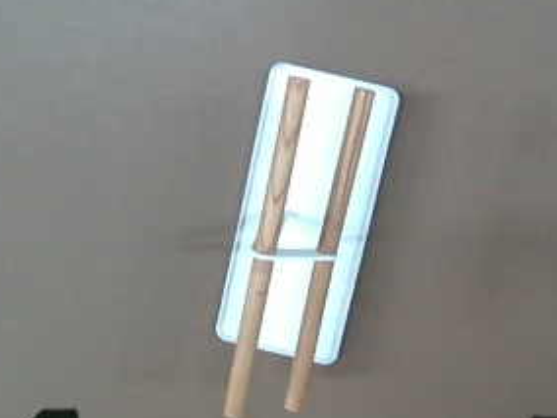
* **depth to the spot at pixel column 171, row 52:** 62.1 cm
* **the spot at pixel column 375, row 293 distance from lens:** 63.9 cm
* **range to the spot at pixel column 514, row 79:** 58.9 cm
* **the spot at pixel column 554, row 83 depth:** 58.5 cm
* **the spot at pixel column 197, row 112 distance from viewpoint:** 62.8 cm
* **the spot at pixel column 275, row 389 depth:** 66.8 cm
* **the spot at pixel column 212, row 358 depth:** 66.9 cm
